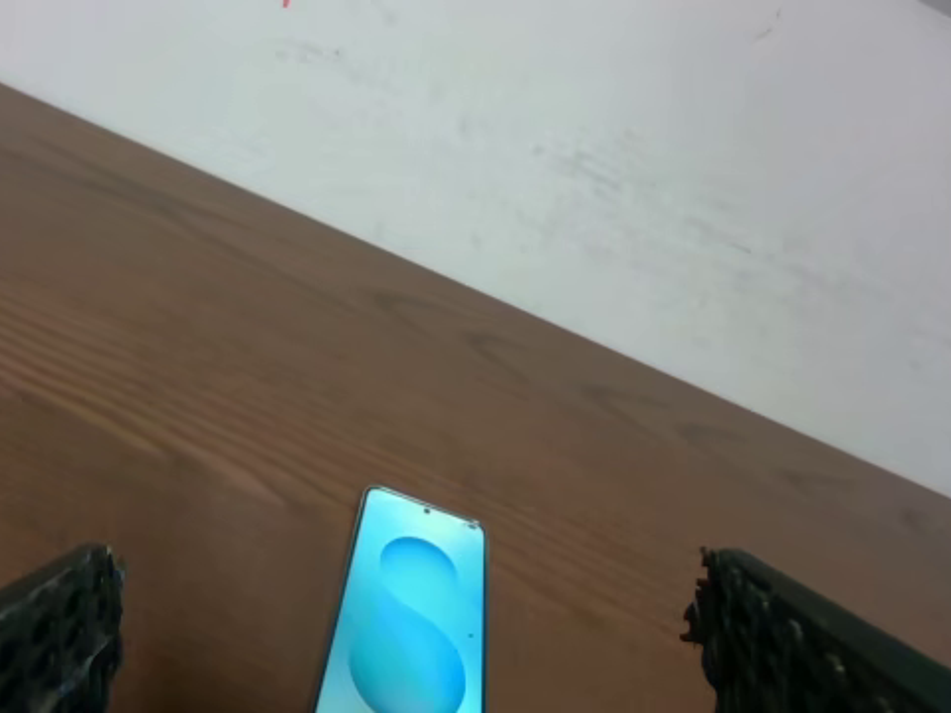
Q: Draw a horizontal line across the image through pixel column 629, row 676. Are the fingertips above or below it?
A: above
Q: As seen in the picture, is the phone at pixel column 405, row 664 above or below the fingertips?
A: below
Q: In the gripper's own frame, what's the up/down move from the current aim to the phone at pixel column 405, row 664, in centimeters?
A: 15.8 centimetres down
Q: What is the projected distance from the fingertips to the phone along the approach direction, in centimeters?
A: 11.1 centimetres
